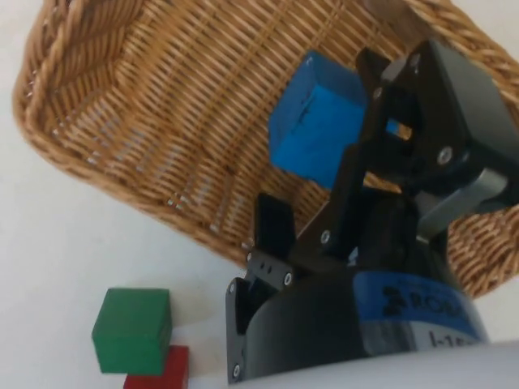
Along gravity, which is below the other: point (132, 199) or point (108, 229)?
point (108, 229)

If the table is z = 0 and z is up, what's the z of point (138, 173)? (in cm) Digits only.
4.5

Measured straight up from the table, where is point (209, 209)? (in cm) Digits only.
4.4

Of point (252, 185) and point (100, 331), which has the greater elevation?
point (100, 331)

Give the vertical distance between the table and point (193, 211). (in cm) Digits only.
5.0

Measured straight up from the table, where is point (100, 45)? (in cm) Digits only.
3.1

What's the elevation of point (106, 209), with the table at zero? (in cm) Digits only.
0.0

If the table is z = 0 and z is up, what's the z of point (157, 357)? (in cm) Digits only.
4.8

